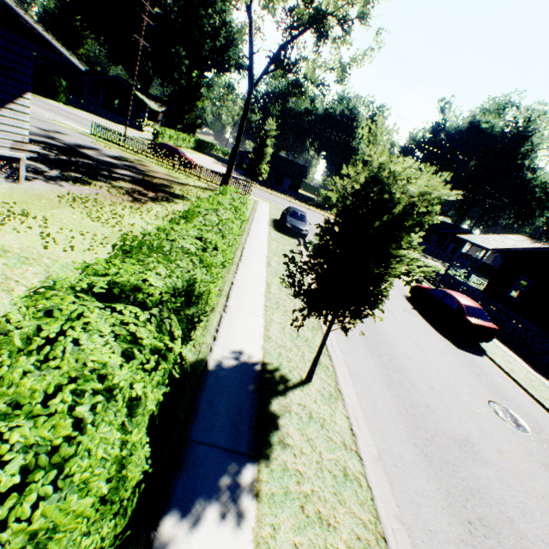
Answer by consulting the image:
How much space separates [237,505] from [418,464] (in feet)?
12.7

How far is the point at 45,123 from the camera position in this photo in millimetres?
21812

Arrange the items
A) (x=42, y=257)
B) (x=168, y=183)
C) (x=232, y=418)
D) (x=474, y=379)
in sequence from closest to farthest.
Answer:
(x=232, y=418) < (x=42, y=257) < (x=474, y=379) < (x=168, y=183)

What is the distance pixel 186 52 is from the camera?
53.0m

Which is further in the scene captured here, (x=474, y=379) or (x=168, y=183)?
(x=168, y=183)

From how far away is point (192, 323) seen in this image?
448 centimetres

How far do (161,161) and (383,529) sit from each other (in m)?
28.4

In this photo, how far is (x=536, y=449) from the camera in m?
7.39

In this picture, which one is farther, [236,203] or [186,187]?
[186,187]

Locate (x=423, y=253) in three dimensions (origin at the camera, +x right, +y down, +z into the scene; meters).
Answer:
(25.04, -3.54, 46.19)

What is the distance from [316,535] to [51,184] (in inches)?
549

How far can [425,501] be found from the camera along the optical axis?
474cm

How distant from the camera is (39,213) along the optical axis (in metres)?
8.55

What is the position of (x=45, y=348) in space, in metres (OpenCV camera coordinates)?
(-1.84, 0.59, 2.20)

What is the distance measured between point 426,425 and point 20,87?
15.2 meters

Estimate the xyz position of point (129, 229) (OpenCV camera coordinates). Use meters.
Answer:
(-5.31, -1.65, 10.03)

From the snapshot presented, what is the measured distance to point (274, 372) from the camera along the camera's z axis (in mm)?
6016

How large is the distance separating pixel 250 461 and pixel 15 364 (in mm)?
3374

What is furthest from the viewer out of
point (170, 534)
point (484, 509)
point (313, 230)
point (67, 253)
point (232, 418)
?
point (313, 230)

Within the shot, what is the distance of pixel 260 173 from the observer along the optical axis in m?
40.6

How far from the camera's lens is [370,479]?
4.57 m

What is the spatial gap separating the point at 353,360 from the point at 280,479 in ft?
14.8

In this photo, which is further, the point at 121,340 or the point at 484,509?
the point at 484,509
